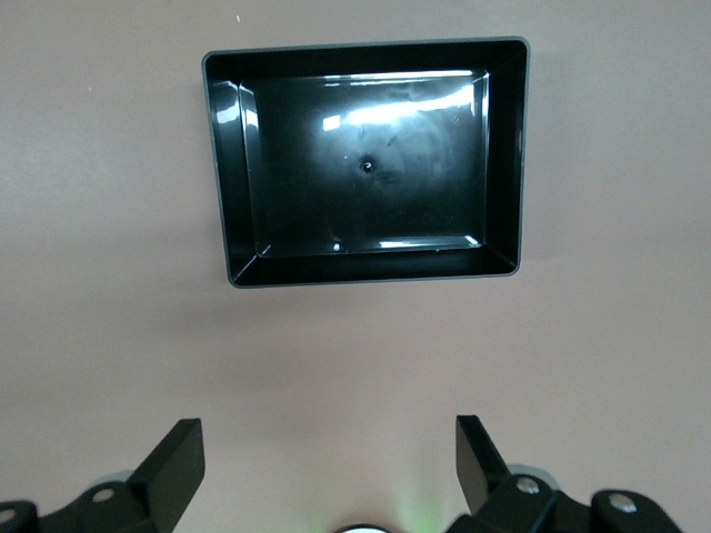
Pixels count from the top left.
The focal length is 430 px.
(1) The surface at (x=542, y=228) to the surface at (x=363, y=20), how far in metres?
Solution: About 0.336 metres.
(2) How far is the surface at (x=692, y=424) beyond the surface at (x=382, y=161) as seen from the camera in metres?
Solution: About 0.099 metres.
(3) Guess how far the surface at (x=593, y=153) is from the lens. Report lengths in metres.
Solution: About 0.529 metres.
